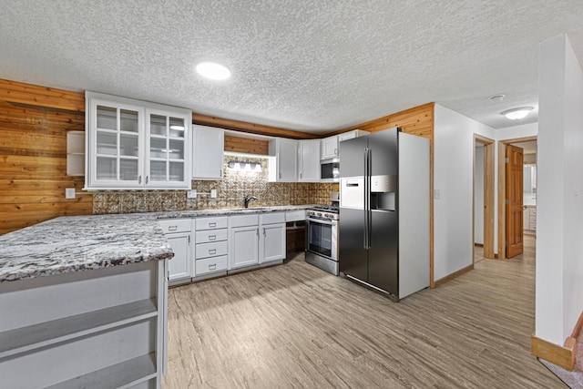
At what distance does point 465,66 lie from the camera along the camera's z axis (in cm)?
214

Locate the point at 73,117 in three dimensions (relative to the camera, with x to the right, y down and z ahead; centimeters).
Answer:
(-264, -94, 288)

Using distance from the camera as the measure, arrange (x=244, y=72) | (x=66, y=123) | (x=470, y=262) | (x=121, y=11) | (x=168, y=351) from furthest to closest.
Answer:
(x=470, y=262) → (x=66, y=123) → (x=244, y=72) → (x=168, y=351) → (x=121, y=11)

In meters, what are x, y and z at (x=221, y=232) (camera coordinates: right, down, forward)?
(-0.99, 0.54, 3.39)

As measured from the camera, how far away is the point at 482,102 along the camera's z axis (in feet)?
9.84

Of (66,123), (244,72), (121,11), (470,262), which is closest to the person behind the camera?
(121,11)

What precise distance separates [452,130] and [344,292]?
2644 mm

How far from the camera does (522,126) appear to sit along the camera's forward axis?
13.2 ft

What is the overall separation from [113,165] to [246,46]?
7.16 feet

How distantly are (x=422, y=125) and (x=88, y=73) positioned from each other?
12.4ft

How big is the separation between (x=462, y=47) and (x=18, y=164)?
14.8 ft

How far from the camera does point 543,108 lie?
177cm

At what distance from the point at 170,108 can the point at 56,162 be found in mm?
1436

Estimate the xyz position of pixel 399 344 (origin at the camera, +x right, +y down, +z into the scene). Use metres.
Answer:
(0.88, 1.22, 1.94)

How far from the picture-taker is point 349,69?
2.20 metres

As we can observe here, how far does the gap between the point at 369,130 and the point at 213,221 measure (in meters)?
2.85

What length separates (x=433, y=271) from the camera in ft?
10.0

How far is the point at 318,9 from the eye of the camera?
146 cm

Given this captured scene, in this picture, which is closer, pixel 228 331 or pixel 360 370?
pixel 360 370

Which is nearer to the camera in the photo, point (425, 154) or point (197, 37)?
point (197, 37)

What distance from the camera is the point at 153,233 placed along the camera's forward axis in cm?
171

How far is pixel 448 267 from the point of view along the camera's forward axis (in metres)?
3.30
